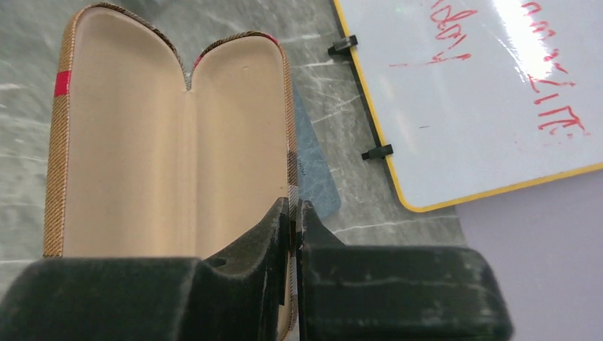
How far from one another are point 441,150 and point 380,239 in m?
0.138

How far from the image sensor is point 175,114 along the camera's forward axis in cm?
17.1

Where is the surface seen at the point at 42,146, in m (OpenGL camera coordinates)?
(-0.209, 0.018, -0.240)

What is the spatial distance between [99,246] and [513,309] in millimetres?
566

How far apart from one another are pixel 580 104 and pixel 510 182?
0.352 ft

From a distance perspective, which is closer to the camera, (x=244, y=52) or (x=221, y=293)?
(x=221, y=293)

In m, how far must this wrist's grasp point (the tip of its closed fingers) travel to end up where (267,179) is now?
0.020

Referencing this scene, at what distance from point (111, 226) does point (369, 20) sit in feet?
1.274

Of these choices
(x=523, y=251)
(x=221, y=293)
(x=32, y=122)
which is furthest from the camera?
(x=523, y=251)

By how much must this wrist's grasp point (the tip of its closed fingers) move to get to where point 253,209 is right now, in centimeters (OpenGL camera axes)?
(-2.1, -0.2, -0.5)

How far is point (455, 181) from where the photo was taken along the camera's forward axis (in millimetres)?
381

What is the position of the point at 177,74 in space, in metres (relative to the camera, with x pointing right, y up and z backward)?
(-0.072, 0.052, -0.170)

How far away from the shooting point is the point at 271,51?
0.156 m

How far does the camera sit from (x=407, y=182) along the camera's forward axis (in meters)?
0.401

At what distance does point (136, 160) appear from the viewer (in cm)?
14.9

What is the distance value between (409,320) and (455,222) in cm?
52.7

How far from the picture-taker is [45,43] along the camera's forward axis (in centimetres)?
25.4

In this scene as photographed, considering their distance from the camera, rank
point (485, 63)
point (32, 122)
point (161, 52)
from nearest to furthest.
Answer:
point (161, 52)
point (32, 122)
point (485, 63)

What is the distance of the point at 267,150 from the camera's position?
0.506ft

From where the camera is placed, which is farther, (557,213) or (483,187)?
(557,213)

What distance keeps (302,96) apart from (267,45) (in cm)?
22.8

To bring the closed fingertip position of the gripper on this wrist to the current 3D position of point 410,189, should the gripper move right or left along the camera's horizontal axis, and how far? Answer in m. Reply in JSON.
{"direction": "right", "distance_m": 0.140}

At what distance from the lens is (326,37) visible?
425 millimetres

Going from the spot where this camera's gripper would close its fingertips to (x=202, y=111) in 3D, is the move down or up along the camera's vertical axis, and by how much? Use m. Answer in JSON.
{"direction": "up", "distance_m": 0.051}

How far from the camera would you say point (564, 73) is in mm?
334

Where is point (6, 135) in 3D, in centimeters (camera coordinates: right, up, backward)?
(-22.7, 2.5, -23.1)
